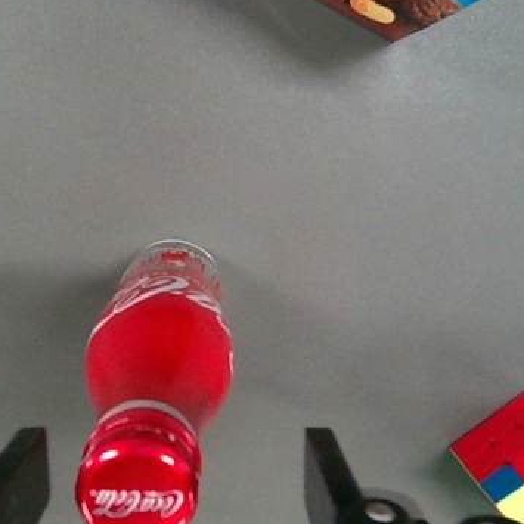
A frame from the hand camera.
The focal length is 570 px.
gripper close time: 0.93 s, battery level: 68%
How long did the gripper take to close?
The gripper took 0.93 s to close.
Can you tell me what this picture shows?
A red Coca-Cola bottle stands on a plain grey surface between two dark gripper fingers, with parts of a brown printed box and a colourful blocky object at the edges.
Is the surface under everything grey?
Yes, the surface is grey.
In gripper-forward terms, how far away is the coke bottle at x=158, y=356 from the tips? A rough figure will do.
1 centimeter
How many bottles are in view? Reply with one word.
One
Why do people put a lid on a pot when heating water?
A lid keeps the heat in, so the water boils sooner.
